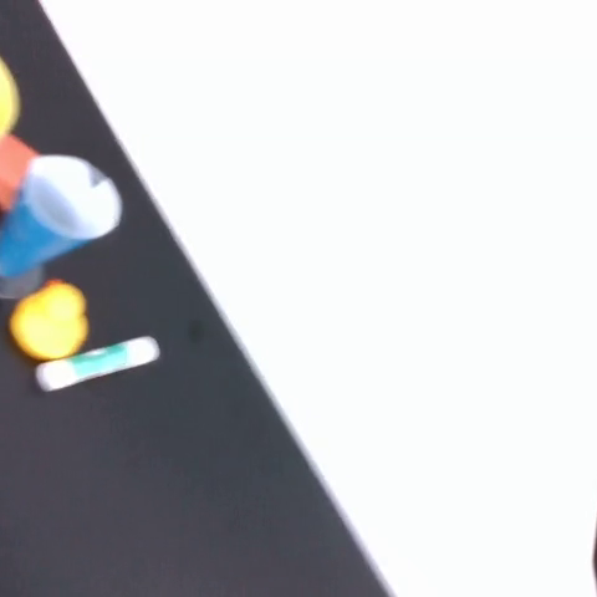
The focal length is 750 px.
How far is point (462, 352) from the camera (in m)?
0.626
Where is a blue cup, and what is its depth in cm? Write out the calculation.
Pixel: (69, 204)
Opposite edges: (26, 175), (63, 252)
Size in pixels = √((63 − 26)² + (252 − 175)²) = 85 px
True size ≈ 5.5 cm
Distance = focal length × true size ÷ size in pixels = 750 × 5.5 ÷ 85 = 48.5 cm
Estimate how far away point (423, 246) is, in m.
0.614
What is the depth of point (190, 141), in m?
0.702
